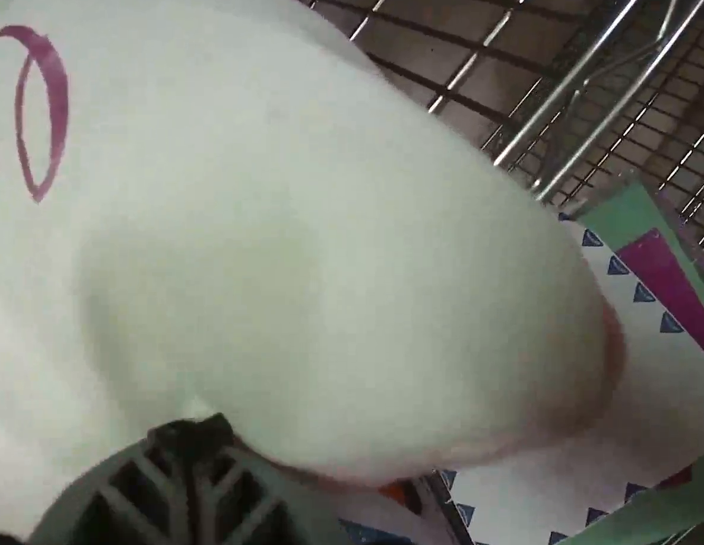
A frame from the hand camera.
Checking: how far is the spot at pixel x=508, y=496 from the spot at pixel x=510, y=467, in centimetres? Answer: around 2.4 centimetres
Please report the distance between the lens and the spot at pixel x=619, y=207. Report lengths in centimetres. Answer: around 55.4 centimetres
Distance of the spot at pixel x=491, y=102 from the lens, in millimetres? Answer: around 792 millimetres
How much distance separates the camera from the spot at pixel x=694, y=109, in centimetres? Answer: around 97.4 centimetres
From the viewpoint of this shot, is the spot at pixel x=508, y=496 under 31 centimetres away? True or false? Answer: false
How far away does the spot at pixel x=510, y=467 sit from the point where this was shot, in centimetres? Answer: around 50.1 centimetres
